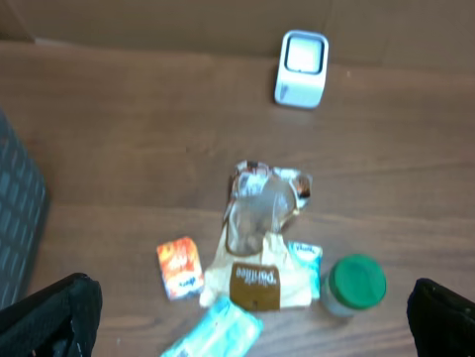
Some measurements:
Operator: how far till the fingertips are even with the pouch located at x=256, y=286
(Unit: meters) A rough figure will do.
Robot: 0.25
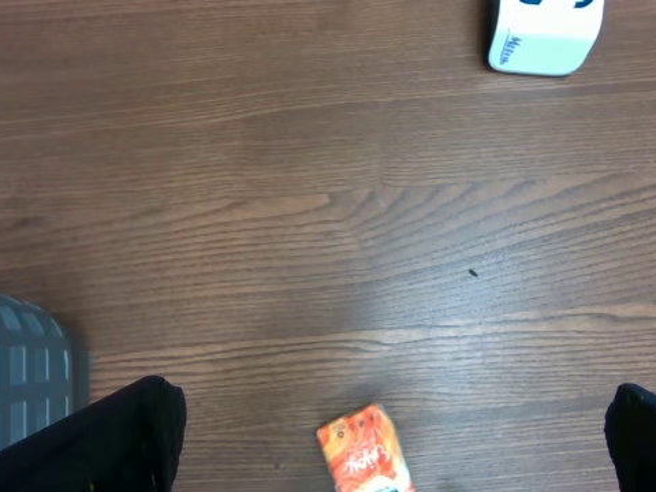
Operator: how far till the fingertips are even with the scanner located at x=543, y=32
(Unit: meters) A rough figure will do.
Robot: 0.36
